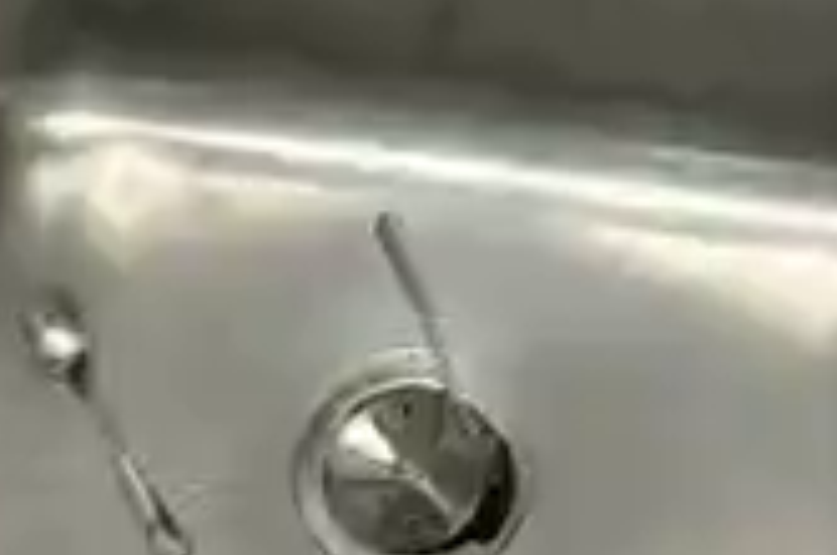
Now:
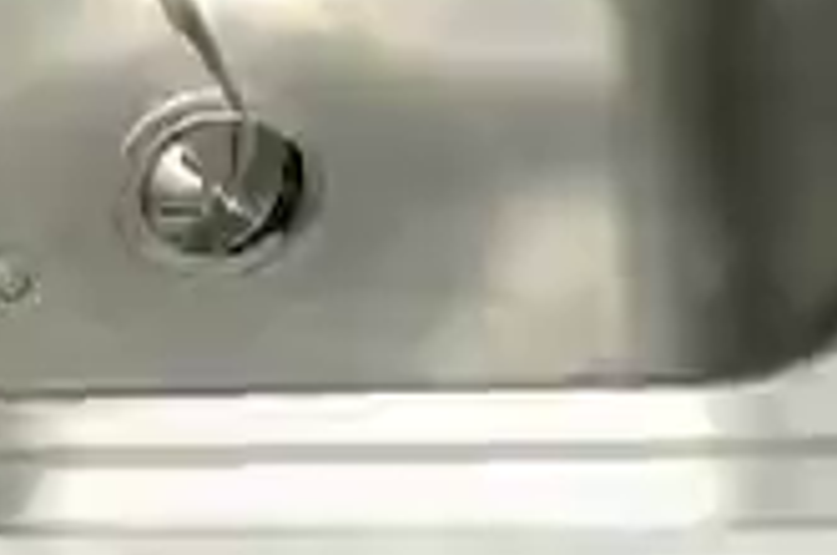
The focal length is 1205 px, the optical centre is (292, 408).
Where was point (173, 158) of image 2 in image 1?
[367, 423]
